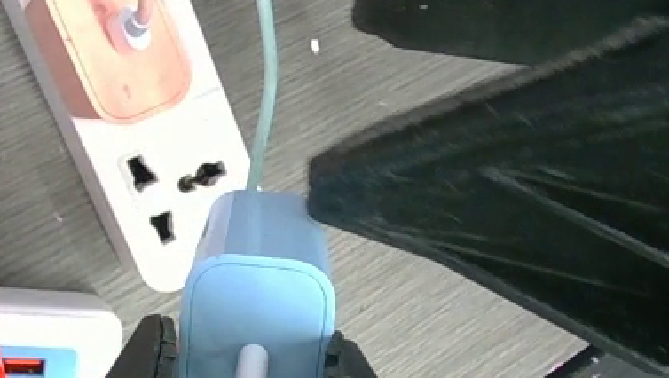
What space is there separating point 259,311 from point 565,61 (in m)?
0.065

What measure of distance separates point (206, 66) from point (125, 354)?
0.141m

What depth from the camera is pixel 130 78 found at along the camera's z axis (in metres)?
0.193

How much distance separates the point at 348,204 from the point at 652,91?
0.056 metres

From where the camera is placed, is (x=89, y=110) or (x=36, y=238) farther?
(x=36, y=238)

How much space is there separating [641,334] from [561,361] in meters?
0.247

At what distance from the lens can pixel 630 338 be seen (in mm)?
145

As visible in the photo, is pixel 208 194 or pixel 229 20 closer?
pixel 208 194

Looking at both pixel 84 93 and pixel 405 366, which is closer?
pixel 84 93

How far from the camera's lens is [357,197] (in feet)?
0.476

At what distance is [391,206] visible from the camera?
145mm

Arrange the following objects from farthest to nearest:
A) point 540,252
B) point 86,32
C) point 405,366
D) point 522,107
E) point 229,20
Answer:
point 405,366, point 229,20, point 86,32, point 540,252, point 522,107

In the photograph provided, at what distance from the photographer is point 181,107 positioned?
243 mm

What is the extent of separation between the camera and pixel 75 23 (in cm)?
18.5

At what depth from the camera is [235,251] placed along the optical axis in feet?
0.435

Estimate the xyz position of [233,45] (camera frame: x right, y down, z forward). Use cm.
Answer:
(-3.7, -5.2, 28.2)

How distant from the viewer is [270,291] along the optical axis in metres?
0.132

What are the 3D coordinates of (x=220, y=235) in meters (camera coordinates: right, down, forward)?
(-0.021, 0.009, 0.140)

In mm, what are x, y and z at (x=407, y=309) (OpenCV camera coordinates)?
(31, 53, 332)

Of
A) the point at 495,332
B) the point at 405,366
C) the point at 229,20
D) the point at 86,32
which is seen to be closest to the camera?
the point at 86,32

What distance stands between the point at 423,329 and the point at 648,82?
0.773ft

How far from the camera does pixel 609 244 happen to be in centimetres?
14.4

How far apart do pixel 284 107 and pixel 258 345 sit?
171 mm
